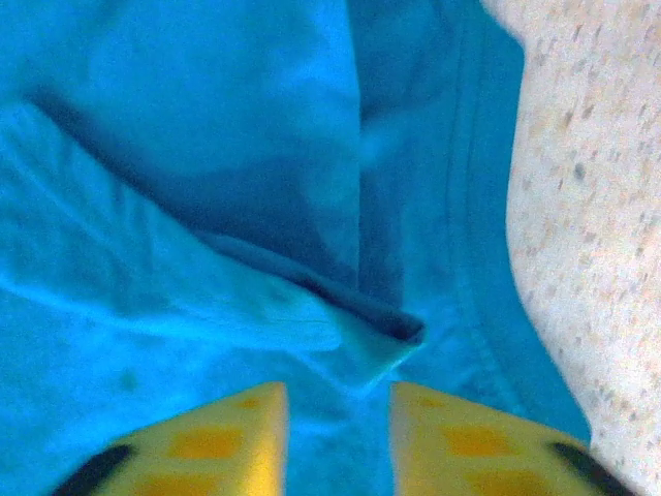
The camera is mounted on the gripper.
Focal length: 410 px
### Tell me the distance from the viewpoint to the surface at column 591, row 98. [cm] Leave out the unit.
13.9

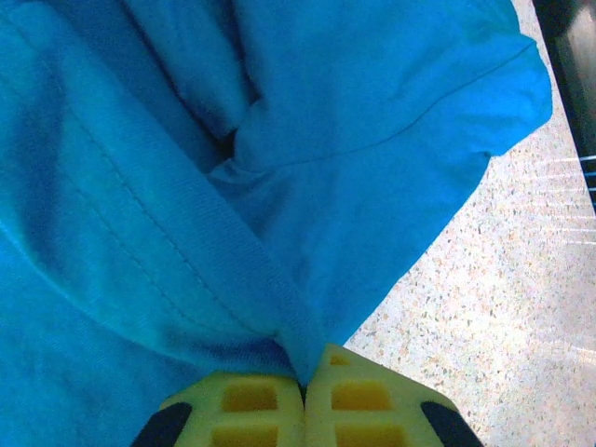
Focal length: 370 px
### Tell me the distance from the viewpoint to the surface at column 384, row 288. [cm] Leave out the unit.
17.6

